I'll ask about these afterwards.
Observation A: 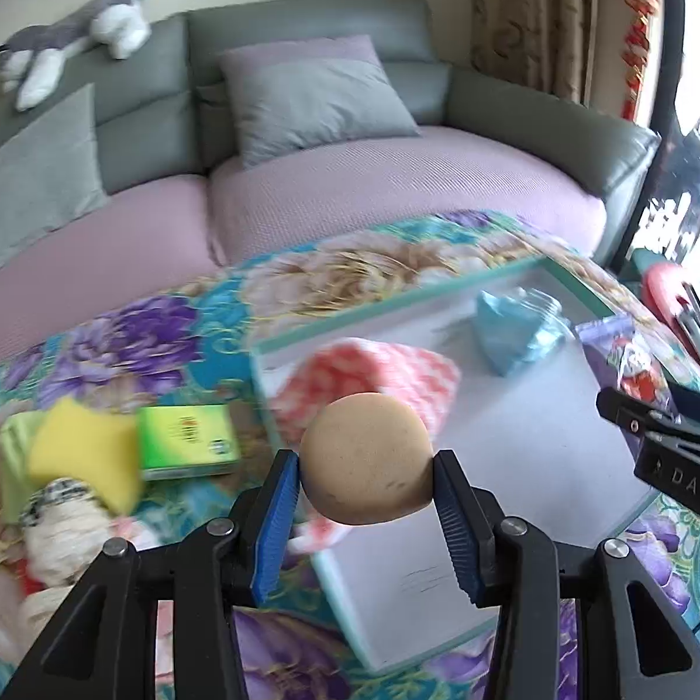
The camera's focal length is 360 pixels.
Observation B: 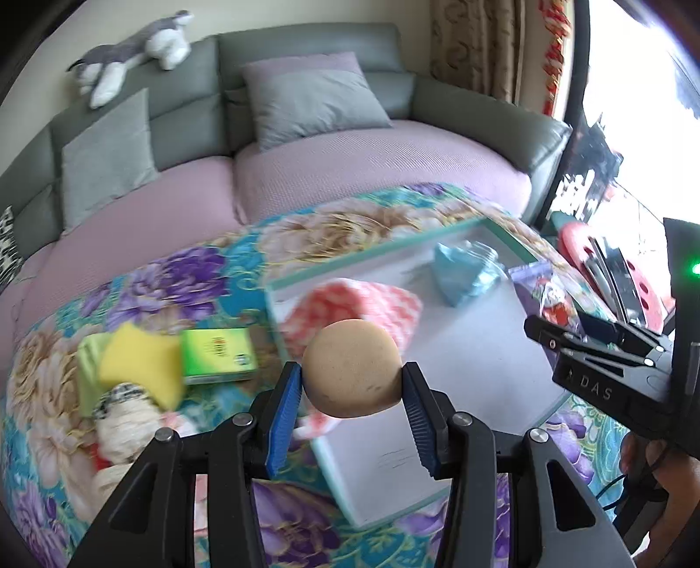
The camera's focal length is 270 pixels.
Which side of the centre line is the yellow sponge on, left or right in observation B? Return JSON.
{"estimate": "left"}
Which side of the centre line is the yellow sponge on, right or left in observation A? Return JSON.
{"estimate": "left"}
